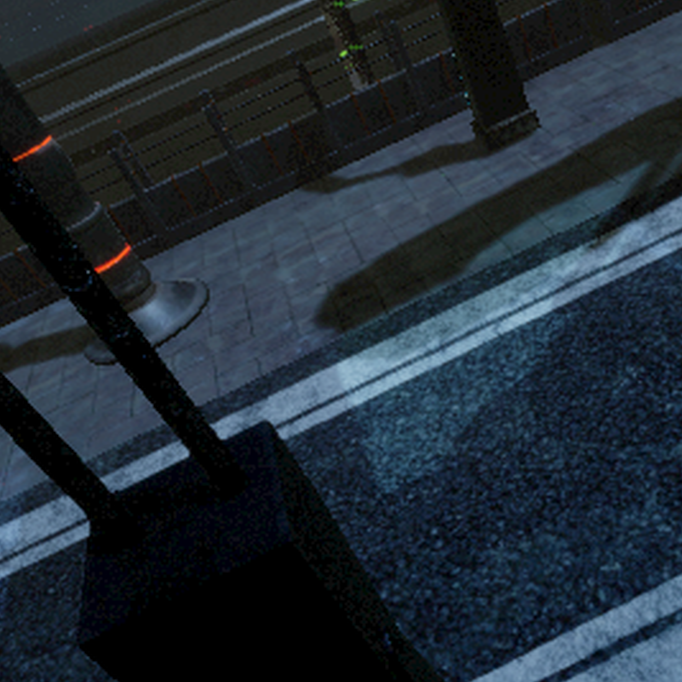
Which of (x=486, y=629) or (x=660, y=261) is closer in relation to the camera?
(x=486, y=629)

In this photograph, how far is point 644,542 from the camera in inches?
166

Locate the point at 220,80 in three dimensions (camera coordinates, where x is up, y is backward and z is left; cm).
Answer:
(336, -1162, 143)

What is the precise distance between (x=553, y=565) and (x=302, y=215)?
653 centimetres

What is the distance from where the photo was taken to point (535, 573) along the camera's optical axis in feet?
14.4

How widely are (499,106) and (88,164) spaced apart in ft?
18.8

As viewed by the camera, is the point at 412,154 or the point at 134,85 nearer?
the point at 412,154

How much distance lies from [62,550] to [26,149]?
3.76 metres

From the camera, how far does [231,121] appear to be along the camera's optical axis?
11925 mm

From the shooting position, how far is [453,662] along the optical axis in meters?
4.18

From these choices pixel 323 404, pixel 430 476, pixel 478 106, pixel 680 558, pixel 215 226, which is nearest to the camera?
pixel 680 558

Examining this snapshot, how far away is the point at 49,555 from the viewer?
6.67 m

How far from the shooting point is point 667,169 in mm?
7365

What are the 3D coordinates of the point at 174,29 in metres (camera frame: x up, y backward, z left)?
(3.84, -11.29, 1.93)

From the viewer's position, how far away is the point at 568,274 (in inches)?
263

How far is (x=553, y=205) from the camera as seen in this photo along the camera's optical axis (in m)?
7.74

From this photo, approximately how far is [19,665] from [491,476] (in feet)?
11.2

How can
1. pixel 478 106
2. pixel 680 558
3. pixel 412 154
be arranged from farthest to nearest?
1. pixel 412 154
2. pixel 478 106
3. pixel 680 558

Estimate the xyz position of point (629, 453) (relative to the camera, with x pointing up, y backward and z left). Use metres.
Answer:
(-0.69, -4.79, -1.80)

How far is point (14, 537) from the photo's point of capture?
710 cm

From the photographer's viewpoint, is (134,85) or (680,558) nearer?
(680,558)

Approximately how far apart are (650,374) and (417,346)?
2098 millimetres

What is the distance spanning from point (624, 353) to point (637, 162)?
2.96m
